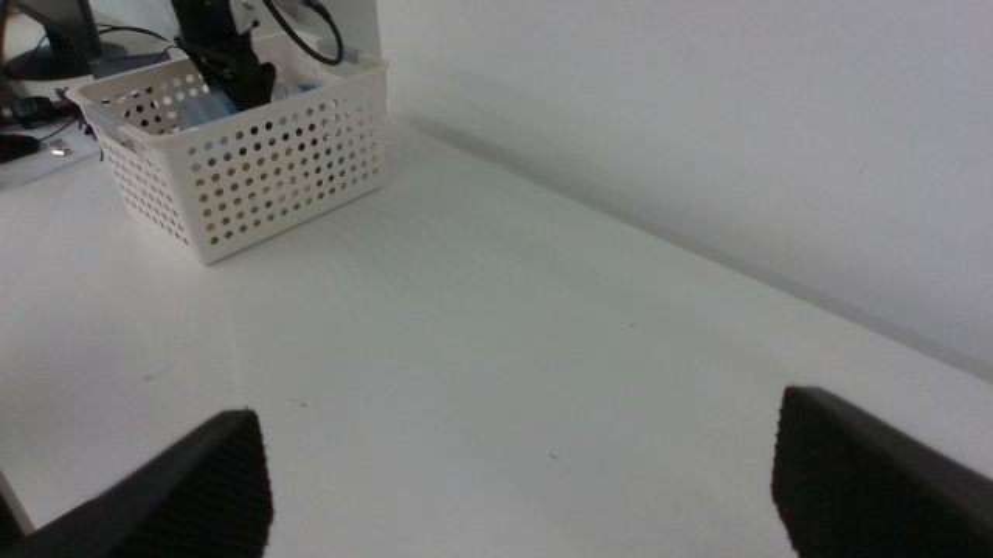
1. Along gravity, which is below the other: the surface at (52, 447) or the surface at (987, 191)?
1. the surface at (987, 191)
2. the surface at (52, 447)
2
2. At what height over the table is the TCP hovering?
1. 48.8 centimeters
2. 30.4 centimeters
2
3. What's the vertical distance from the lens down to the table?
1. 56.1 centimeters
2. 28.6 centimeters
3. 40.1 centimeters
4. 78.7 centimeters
3
